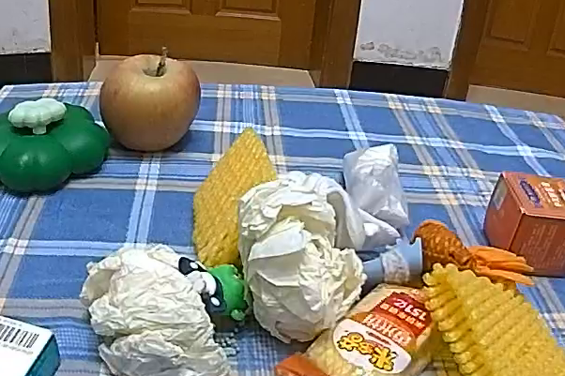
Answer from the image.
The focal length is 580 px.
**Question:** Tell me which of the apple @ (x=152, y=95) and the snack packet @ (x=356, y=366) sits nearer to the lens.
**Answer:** snack packet

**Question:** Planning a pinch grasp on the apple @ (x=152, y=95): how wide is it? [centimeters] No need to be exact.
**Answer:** 6

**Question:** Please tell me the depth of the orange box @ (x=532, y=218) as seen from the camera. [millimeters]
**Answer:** 288

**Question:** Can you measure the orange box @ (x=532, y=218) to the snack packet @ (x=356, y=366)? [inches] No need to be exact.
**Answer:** 6

